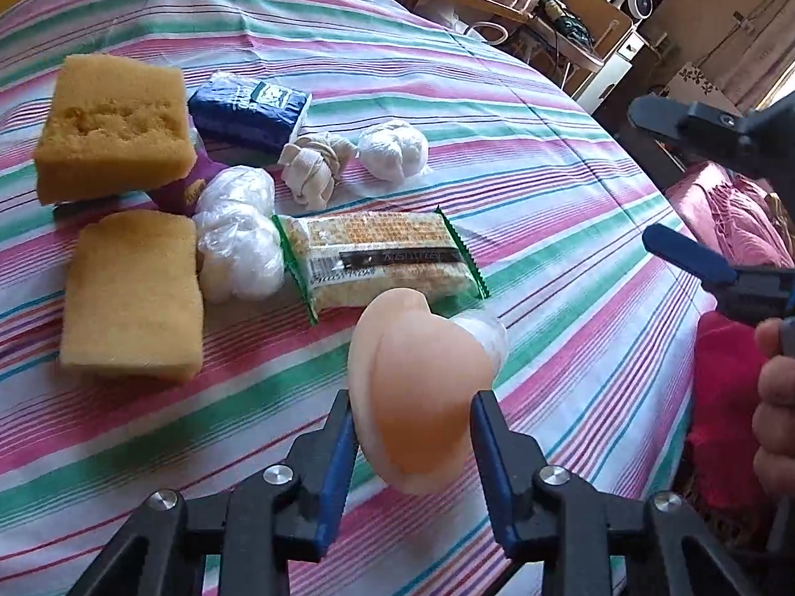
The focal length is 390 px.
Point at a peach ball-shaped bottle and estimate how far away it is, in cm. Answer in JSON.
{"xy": [416, 394], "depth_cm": 11.9}
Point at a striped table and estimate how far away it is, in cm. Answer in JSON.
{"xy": [550, 170], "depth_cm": 37.3}
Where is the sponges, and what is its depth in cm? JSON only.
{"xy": [130, 291], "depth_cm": 11.3}
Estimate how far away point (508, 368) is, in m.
0.210
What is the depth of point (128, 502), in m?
0.100
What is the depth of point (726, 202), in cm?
103.7
